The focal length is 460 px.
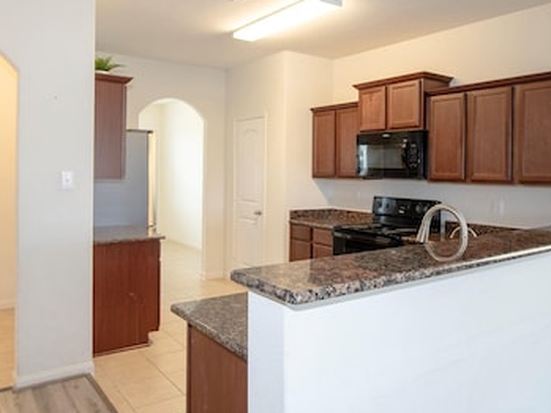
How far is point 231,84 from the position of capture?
5.82 meters

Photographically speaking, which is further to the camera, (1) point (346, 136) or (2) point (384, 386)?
(1) point (346, 136)

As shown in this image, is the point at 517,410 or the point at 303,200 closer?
the point at 517,410

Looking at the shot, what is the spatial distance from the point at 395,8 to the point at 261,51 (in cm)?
178

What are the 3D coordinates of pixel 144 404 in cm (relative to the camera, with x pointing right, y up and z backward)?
(-80, -120, -286)

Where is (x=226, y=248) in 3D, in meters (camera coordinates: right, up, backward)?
(-0.64, -0.53, -5.99)

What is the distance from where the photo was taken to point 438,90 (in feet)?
12.8

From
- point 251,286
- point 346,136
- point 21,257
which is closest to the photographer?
point 251,286

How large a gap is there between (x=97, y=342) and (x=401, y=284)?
2.90 m

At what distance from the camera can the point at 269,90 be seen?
520 cm

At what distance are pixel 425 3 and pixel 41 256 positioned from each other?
3305 millimetres

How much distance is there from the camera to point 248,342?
4.49 feet

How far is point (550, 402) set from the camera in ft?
7.02

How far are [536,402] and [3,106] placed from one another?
496cm

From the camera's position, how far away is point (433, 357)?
1.54m

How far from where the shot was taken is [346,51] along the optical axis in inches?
193

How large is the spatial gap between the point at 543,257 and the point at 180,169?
7.72 meters

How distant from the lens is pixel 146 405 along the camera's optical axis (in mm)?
2844

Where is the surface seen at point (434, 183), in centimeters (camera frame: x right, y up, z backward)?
(146, 22, -429)

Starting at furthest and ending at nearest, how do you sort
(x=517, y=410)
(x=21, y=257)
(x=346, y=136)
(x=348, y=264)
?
1. (x=346, y=136)
2. (x=21, y=257)
3. (x=517, y=410)
4. (x=348, y=264)

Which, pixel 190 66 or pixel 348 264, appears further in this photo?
pixel 190 66

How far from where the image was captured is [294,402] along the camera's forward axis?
3.96 ft

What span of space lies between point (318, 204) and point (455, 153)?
1.87 meters
